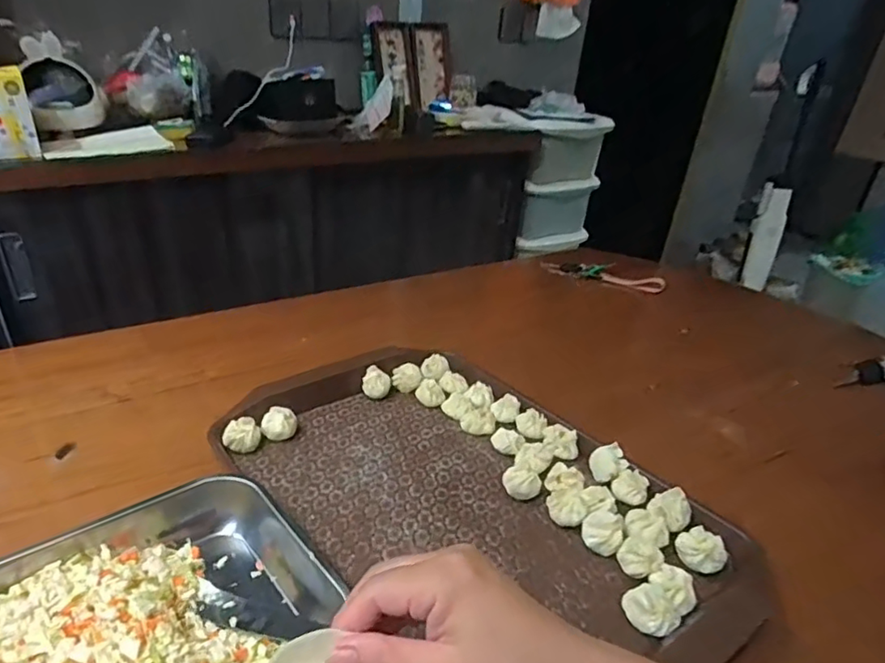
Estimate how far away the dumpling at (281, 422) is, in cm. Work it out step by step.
Edges: (260, 424), (298, 424)
Physical size ≈ 3.6 cm
Apparent size = 298 − 260 = 38 px
Focal length ≈ 570 px
Distance from the camera = focal length × physical size ÷ apparent size = 570 × 3.6 ÷ 38 = 54.0 cm
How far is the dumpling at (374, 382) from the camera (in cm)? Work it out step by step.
Edges: (374, 365), (374, 400)
Physical size ≈ 3.7 cm
Apparent size = 400 − 365 = 35 px
Distance from the camera = focal length × physical size ÷ apparent size = 570 × 3.7 ÷ 35 = 60.3 cm
